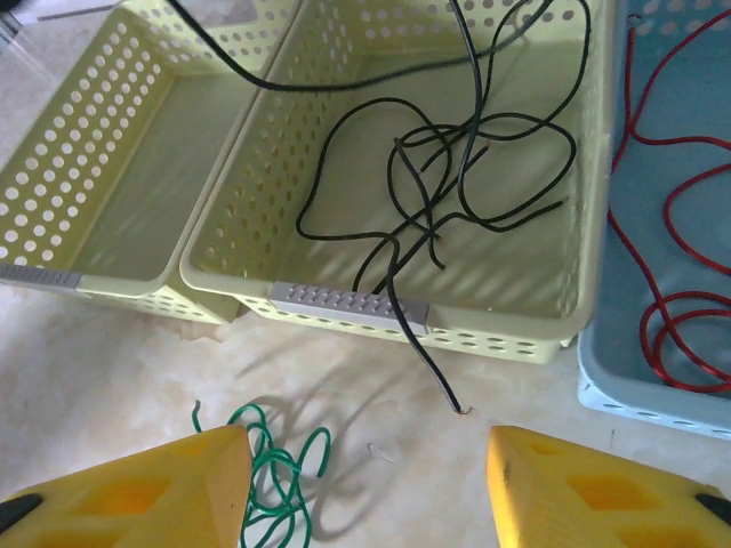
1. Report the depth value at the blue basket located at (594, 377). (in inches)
6.5 in
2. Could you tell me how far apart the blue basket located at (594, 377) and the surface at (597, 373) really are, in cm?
0.2 cm
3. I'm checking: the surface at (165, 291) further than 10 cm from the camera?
yep
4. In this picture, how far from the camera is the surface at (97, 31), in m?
0.406 m
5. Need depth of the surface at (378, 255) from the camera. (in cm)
31.1 cm
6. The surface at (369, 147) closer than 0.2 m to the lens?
nope
